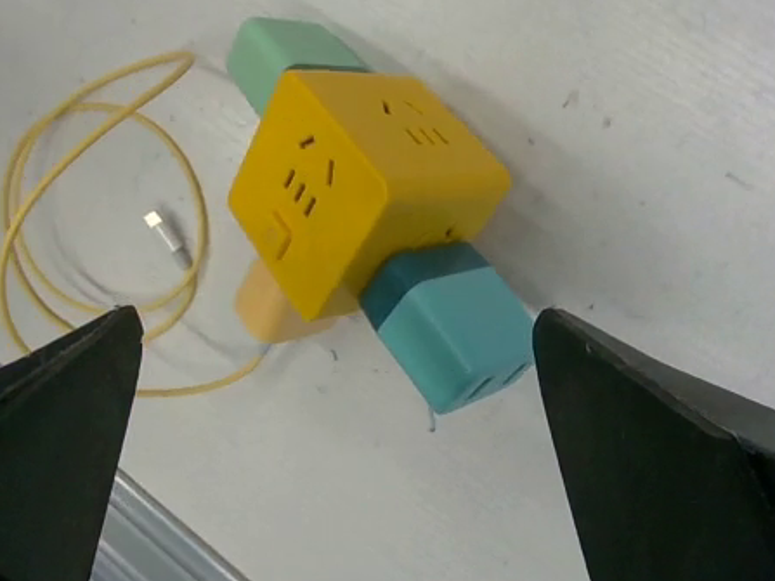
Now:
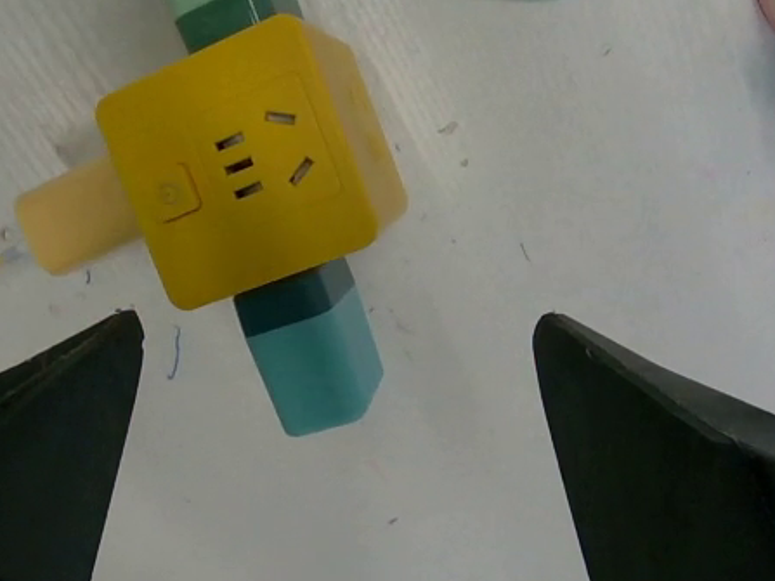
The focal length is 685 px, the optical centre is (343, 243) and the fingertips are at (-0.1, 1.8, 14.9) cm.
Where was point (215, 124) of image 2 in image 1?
[279, 170]
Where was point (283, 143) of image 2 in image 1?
[314, 158]
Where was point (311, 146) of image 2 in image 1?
[328, 150]
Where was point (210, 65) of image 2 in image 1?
[265, 132]
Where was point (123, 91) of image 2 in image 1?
[236, 180]
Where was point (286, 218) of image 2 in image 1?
[335, 213]
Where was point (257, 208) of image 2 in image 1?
[318, 217]
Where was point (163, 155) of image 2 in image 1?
[263, 211]
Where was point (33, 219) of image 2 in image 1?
[246, 305]
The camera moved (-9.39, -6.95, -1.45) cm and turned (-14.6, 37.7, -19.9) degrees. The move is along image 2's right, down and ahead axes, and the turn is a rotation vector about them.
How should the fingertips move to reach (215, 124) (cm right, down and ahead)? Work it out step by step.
In image 1: (279, 170)
Lens distortion: small
With the camera's turn undone = (279, 170) rotated by (14.6, -37.7, 19.9) degrees = (-229, -210)
Disparity in x = -229 - 215 = -444 px
Pixels from centre = -229 - 343 = -572 px
Depth = (focal length * move right - pixels from centre * move ahead) / disparity = (685 * (-9.39) - (-572) * (-1.45)) / (-444) = (-6432.15 - 829.4) / (-444) = -7261.55 / (-444) = 16.4 cm
Right of the camera = (x - centre x) * depth / focal length = (215 - 343) * 16.4 / 685 = -3.1 cm
Down from the camera = (y - centre y) * depth / focal length = (124 - 243) * 16.4 / 685 = -2.8 cm
Offset = (right, down, depth) - fingertips = (-3.1, -2.8, 16.4) - (-0.1, 1.8, 14.9) = (-3.0, -4.6, 1.5) cm
If I closed now, would that point be between the fingertips? no
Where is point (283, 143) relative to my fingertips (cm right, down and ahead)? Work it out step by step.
In image 1: (314, 158)
Lens distortion: small
With the camera's turn undone = (314, 158) rotated by (14.6, -37.7, 19.9) degrees = (-163, -194)
Disparity in x = -163 - 283 = -446 px
Pixels from centre = -163 - 343 = -506 px
Depth = (focal length * move right - pixels from centre * move ahead) / disparity = (685 * (-9.39) - (-506) * (-1.45)) / (-446) = (-6432.15 - 733.7) / (-446) = -7165.85 / (-446) = 16.1 cm
Right of the camera = (x - centre x) * depth / focal length = (283 - 343) * 16.1 / 685 = -1.4 cm
Down from the camera = (y - centre y) * depth / focal length = (143 - 243) * 16.1 / 685 = -2.4 cm
Offset = (right, down, depth) - fingertips = (-1.4, -2.4, 16.1) - (-0.1, 1.8, 14.9) = (-1.3, -4.2, 1.2) cm
If I closed now, would that point be between the fingertips? no
